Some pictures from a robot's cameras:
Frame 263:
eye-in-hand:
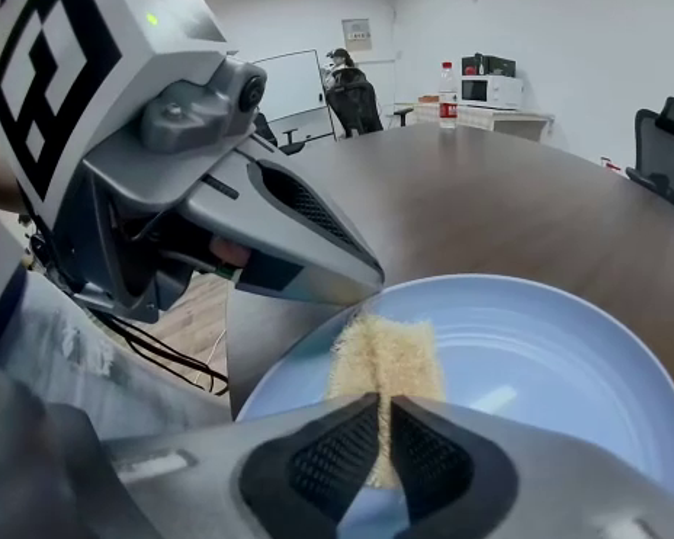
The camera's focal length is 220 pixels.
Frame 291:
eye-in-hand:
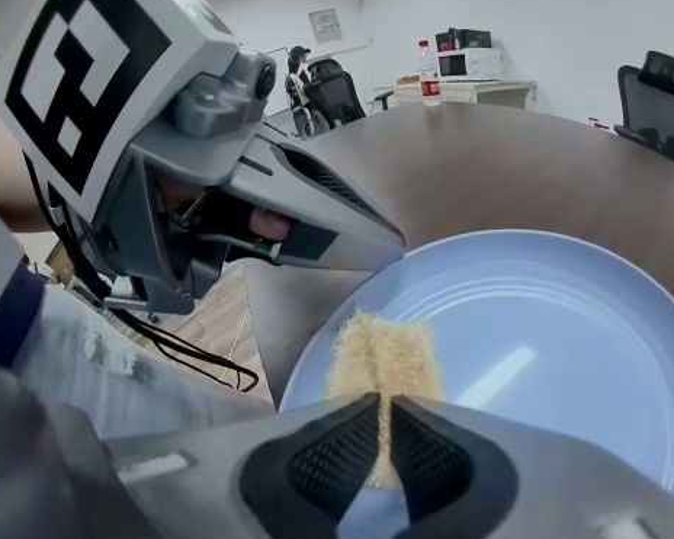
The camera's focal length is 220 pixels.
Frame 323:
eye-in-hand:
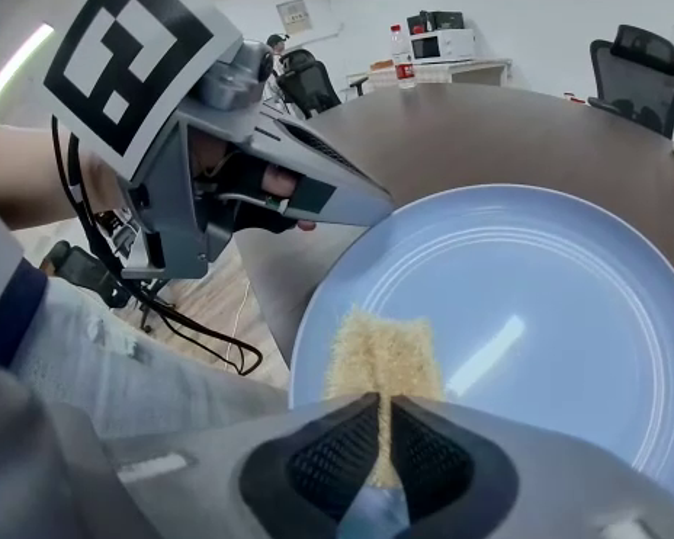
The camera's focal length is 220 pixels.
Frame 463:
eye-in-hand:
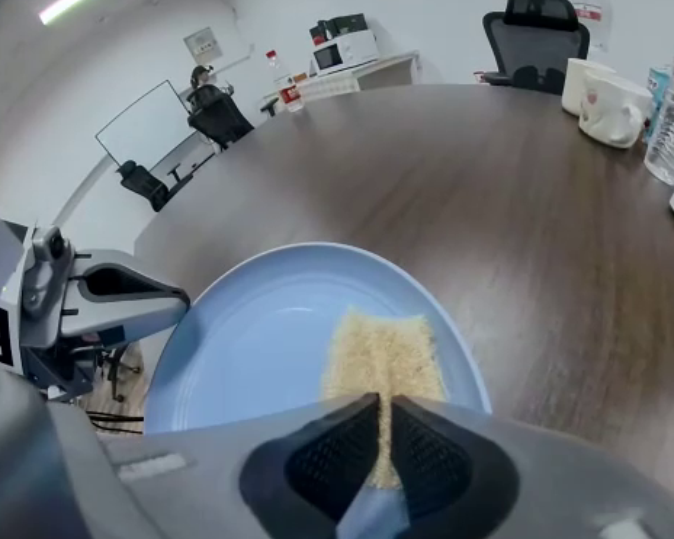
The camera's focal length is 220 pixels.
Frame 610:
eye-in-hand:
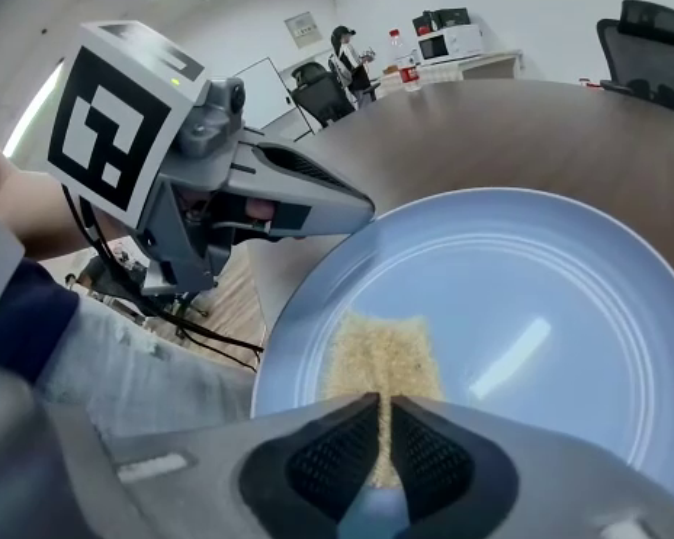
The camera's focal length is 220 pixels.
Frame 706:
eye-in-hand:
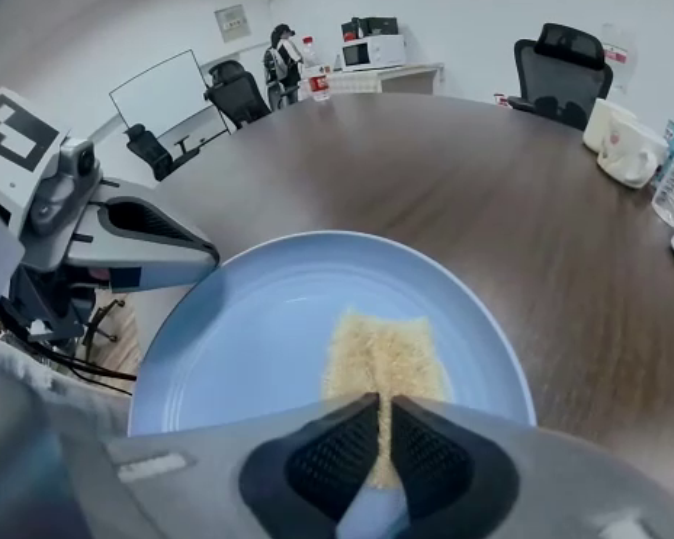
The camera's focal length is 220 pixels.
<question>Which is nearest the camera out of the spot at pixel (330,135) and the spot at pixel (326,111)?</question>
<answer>The spot at pixel (330,135).</answer>
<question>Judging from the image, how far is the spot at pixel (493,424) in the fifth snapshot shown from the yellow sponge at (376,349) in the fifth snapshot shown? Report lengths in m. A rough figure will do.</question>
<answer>0.07 meters.</answer>
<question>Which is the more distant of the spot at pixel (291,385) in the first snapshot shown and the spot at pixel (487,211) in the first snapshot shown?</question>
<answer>The spot at pixel (487,211) in the first snapshot shown.</answer>
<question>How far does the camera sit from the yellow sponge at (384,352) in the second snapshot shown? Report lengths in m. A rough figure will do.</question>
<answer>0.12 meters.</answer>
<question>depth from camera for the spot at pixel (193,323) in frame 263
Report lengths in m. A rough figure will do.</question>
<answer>1.54 meters.</answer>
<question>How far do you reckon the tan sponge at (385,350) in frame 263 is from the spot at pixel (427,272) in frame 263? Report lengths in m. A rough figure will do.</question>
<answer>0.09 meters.</answer>
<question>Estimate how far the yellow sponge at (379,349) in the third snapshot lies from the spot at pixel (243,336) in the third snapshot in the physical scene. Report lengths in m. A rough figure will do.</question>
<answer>1.45 meters.</answer>
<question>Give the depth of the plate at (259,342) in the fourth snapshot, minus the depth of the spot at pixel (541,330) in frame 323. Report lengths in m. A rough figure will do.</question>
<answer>0.08 meters.</answer>
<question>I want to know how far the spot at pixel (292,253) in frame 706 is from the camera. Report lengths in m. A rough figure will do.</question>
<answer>0.18 meters.</answer>
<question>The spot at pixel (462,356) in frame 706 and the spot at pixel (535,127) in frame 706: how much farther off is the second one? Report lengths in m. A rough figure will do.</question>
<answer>0.19 meters.</answer>
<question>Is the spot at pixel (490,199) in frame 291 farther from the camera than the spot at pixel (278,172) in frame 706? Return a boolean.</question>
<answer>False</answer>
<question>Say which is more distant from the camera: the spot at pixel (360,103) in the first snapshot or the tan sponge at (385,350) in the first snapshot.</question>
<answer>The spot at pixel (360,103) in the first snapshot.</answer>
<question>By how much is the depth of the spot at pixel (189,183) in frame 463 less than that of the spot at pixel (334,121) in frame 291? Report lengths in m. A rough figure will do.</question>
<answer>1.24 meters.</answer>
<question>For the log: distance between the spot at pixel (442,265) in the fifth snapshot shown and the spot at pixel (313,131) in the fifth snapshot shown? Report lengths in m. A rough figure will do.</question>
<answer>4.44 meters.</answer>
